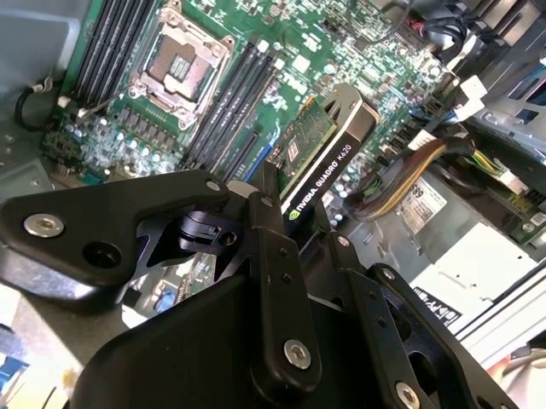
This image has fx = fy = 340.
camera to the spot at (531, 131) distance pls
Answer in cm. ~23 centimetres.
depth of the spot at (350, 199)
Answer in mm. ~321 millimetres.
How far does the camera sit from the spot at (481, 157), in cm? ~28 centimetres.
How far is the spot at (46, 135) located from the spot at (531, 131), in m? ~0.44 metres.
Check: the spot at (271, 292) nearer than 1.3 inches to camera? No.
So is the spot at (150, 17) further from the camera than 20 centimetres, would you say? Yes.
